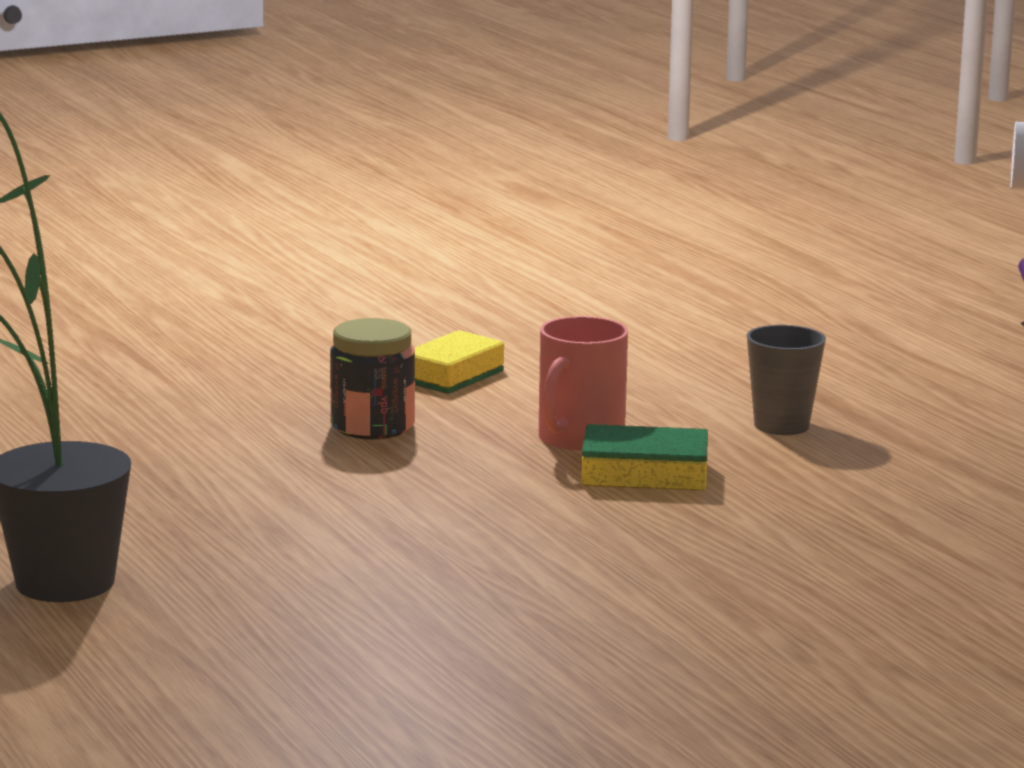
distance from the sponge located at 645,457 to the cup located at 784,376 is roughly 0.19 metres
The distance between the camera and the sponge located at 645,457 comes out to 2.31 metres.
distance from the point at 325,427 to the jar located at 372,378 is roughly 0.08 metres
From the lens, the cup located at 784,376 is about 2.42 metres away.
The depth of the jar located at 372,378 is 2.40 metres.
